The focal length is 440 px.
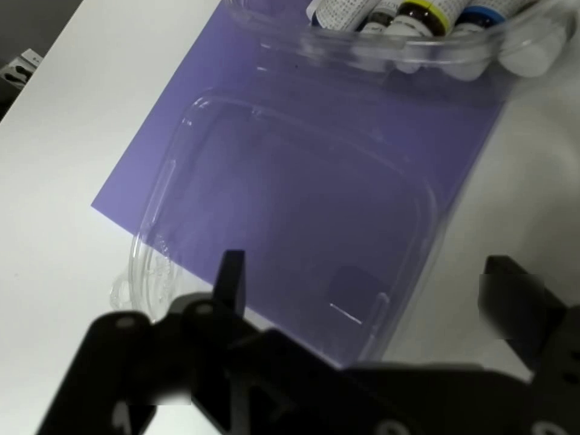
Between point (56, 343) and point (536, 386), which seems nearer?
point (536, 386)

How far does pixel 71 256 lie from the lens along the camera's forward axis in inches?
13.25

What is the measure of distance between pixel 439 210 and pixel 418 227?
0.036 feet

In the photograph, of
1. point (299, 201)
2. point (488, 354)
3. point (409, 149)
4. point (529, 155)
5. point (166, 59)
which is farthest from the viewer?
point (166, 59)

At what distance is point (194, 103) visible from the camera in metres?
0.33

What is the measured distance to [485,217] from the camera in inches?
7.16

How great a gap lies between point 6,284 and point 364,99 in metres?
0.33

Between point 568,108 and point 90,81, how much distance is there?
435mm

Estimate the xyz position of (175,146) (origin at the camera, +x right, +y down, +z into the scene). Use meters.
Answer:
(-0.083, -0.051, 0.321)

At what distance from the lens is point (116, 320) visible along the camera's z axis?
106 mm

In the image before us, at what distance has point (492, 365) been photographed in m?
0.16

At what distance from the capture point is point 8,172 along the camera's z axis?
47.8 centimetres

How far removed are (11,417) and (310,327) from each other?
0.23 metres

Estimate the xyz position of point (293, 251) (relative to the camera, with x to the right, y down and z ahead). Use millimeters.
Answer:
(2, 17, 224)

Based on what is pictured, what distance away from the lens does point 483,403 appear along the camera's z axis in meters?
0.09

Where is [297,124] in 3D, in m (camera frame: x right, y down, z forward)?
(0.005, -0.054, 0.261)

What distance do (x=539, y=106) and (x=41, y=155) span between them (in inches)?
17.39

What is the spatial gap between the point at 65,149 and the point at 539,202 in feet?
1.32

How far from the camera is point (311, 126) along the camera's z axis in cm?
25.4

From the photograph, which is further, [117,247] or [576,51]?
[117,247]

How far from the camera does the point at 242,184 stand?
0.27 m

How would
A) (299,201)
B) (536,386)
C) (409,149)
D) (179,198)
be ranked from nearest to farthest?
(536,386) → (409,149) → (299,201) → (179,198)
